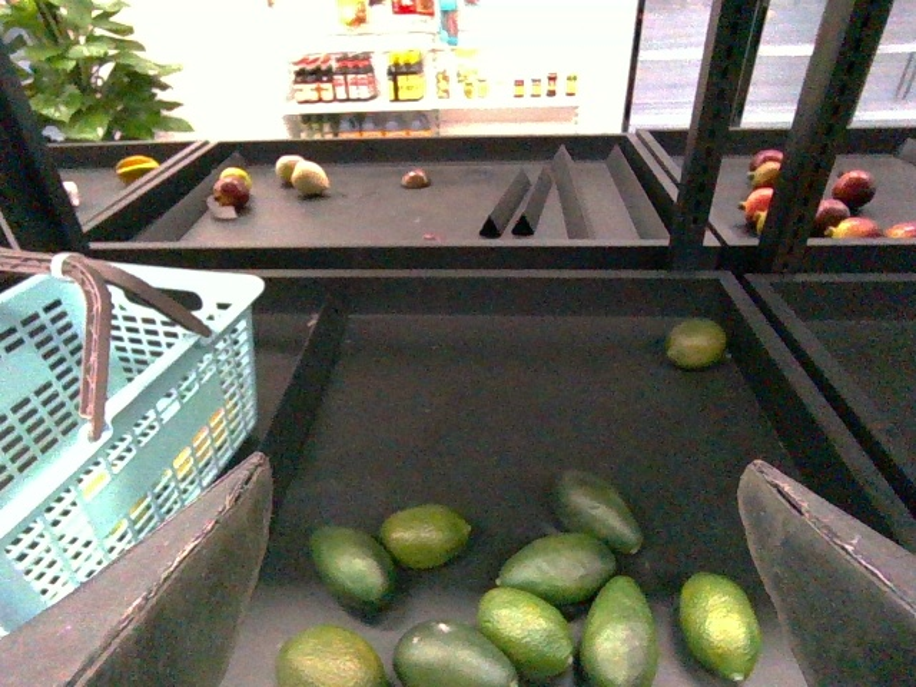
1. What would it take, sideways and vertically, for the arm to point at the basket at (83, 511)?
left: 287 mm, then down: 244 mm
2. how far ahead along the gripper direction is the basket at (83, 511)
226 mm
